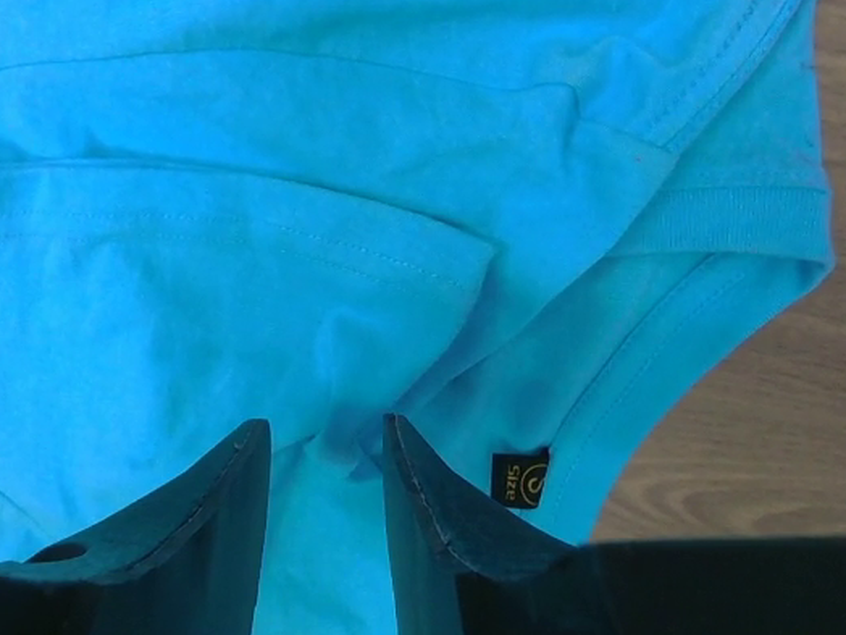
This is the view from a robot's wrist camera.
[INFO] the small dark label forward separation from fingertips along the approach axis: 0.010 m
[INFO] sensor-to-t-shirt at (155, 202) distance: 0.178 m
